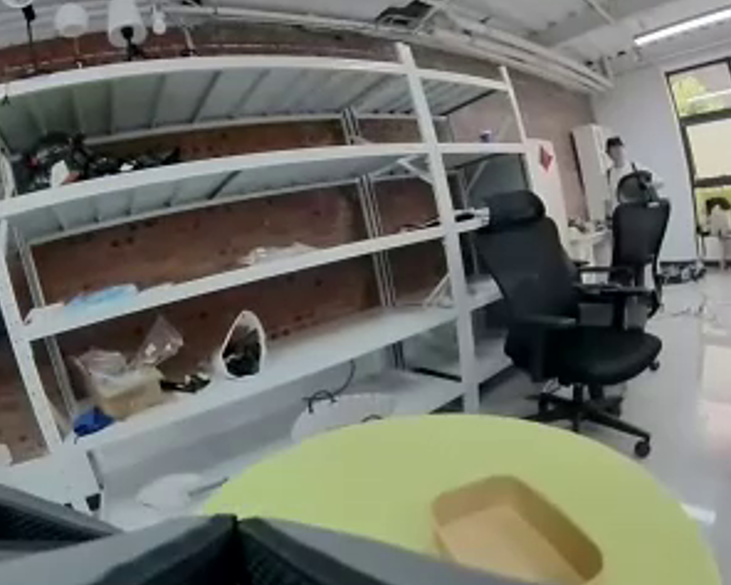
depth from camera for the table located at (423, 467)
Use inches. 20.4 inches
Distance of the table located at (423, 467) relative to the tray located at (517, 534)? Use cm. 17.5 centimeters
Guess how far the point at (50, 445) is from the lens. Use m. 0.859 meters
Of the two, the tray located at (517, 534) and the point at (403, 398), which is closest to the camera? the tray located at (517, 534)
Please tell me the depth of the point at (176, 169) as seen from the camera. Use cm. 115.3 centimeters
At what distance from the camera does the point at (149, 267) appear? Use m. 1.655 meters
